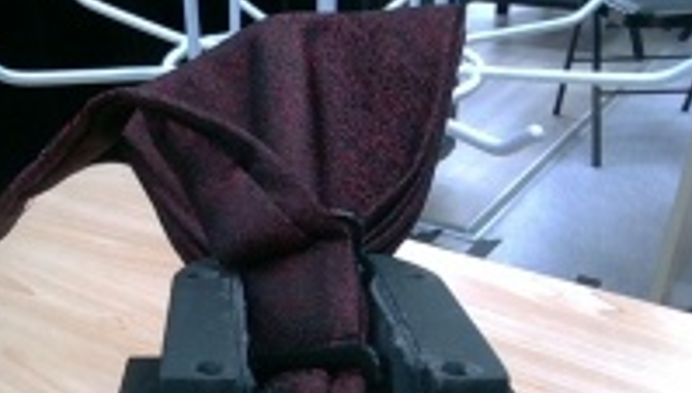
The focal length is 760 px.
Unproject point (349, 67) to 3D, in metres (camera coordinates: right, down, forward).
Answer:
(0.000, -0.019, 0.116)

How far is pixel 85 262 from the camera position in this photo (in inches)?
20.54

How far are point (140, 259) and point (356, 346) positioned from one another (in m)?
0.465

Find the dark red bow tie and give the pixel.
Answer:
(307, 193)

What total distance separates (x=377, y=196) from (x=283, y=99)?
0.063 feet

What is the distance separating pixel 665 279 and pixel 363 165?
1699 millimetres

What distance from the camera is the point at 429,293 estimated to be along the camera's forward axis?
0.095 m

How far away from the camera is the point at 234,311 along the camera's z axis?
0.087 meters

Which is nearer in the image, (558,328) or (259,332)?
(259,332)

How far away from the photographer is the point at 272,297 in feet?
0.314

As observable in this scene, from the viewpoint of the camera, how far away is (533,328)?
17.96 inches

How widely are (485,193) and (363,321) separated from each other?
6.835 ft

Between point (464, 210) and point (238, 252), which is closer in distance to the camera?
point (238, 252)

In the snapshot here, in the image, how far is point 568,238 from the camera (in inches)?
76.47

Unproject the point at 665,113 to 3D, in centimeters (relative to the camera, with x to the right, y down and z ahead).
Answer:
(103.5, -26.2, 268.7)

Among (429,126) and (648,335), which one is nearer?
(429,126)

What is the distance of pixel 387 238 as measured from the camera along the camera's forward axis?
111 millimetres

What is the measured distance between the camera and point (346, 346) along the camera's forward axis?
3.51 inches
